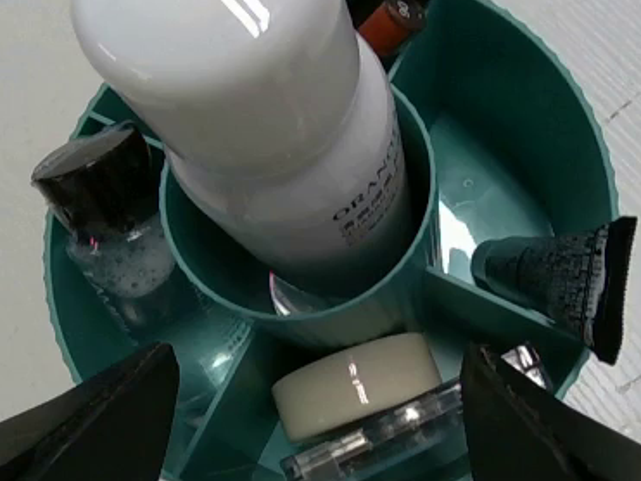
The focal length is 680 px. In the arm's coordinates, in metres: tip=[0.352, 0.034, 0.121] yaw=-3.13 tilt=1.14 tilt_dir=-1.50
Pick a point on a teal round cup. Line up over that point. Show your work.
Teal round cup: at (216, 263)
Going straight down, the gripper lands at: (336, 379)
Offset right in the image: about -0.025 m
Offset up in the image: about 0.024 m
Image right, in the arm's axes = (cos(yaw), sin(yaw)) = (cos(-3.13), sin(-3.13)) = (-1.000, -0.012)
Image up, in the arm's axes = (-sin(yaw), cos(yaw)) = (0.012, -1.000)
Move = offset right * image right + offset up * image up = -0.025 * (-1.000, -0.012) + 0.024 * (0.012, -1.000) = (0.025, -0.024) m
New position = tip + move = (0.352, 0.034) + (0.025, -0.024) = (0.377, 0.010) m
Distance to move = sqrt(0.025^2 + (-0.024)^2) = 0.035 m
Already lined up (within 0.02 m)? 0.035 >= 0.02, so no
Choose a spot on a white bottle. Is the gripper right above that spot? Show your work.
White bottle: at (209, 4)
Going straight down, the gripper lands at: (336, 379)
Offset right in the image: about -0.001 m
Offset up in the image: about 0.033 m
Image right, in the arm's axes = (cos(yaw), sin(yaw)) = (cos(-3.13), sin(-3.13)) = (-1.000, -0.012)
Image up, in the arm's axes = (-sin(yaw), cos(yaw)) = (0.012, -1.000)
Move = offset right * image right + offset up * image up = -0.001 * (-1.000, -0.012) + 0.033 * (0.012, -1.000) = (0.001, -0.033) m
New position = tip + move = (0.352, 0.034) + (0.001, -0.033) = (0.353, 0.001) m
Distance to move = sqrt(0.001^2 + (-0.033)^2) = 0.033 m
Lined up (within 0.02 m)? 0.033 >= 0.02, so no
